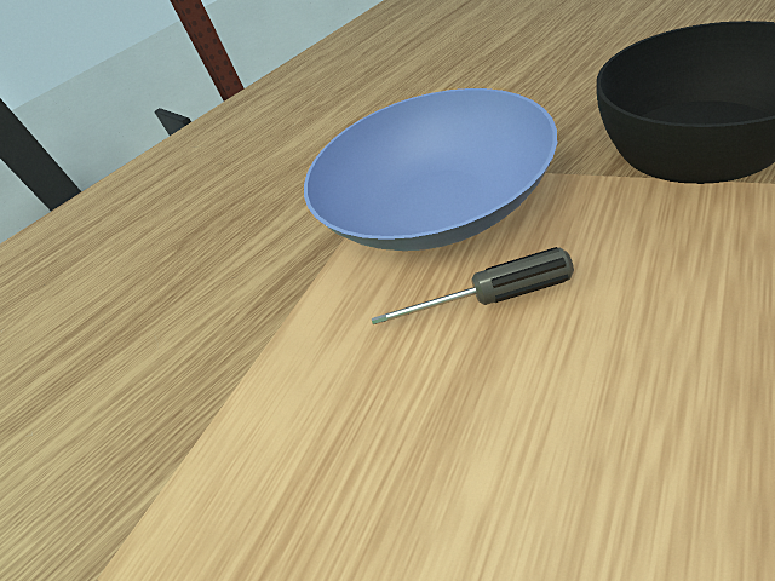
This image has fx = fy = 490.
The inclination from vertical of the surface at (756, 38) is 8°.
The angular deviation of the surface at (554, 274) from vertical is 22°.
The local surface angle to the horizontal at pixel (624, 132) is 78°.
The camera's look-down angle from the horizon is 44°.
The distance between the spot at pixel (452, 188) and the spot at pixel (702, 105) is 8.2 in.
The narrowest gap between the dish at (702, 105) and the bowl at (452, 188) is 1.3 in.
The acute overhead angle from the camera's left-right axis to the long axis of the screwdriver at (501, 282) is 9°.
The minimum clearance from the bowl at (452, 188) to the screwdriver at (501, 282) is 1.0 in.
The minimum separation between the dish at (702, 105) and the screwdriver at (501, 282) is 3.7 in.
